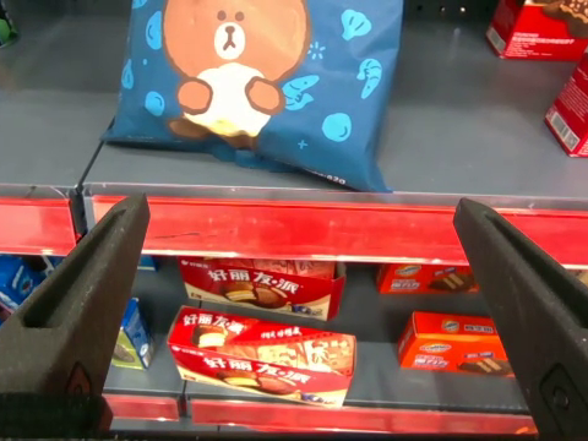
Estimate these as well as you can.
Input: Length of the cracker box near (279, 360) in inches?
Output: 8.8 inches
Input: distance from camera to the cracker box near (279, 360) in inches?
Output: 18.8 inches
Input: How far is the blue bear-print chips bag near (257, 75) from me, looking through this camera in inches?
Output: 8.2 inches
